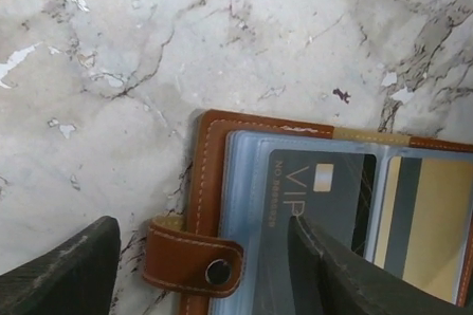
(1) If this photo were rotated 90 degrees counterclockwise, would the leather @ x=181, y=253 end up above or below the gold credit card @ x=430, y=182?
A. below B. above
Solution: A.
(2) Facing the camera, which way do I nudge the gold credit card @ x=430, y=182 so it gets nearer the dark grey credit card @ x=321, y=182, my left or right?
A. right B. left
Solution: A.
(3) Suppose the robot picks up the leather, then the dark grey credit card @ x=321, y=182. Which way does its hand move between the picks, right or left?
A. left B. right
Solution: B.
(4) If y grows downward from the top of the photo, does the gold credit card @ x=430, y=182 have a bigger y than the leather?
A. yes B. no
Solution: B.
